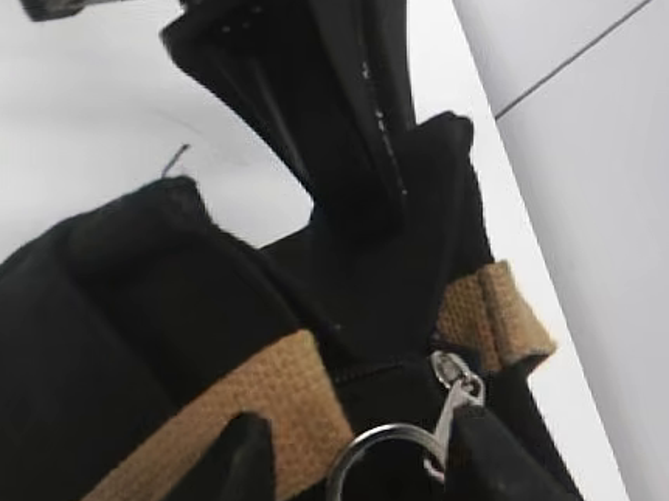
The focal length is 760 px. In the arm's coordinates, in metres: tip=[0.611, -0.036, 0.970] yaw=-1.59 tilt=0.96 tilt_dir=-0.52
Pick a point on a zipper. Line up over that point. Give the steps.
Zipper: pixel (385, 492)
Where the gripper would land: (316, 489)
Gap right in the image: about 0.015 m
Gap up in the image: about 0.000 m
Image right, in the arm's axes = (cos(yaw), sin(yaw)) = (cos(-1.59), sin(-1.59)) = (-0.019, -1.000)
Image up, in the arm's axes = (-sin(yaw), cos(yaw)) = (1.000, -0.019)
Move = gap right * image right + gap up * image up = 0.015 * (-0.019, -1.000) + 0.000 * (1.000, -0.019) = (0.000, -0.015) m
New position = tip + move = (0.611, -0.036) + (0.000, -0.015) = (0.611, -0.051) m
Length of the move = sqrt(0.000^2 + (-0.015)^2) = 0.015 m
Lined up already (within 0.02 m)? 0.015 < 0.02, so yes
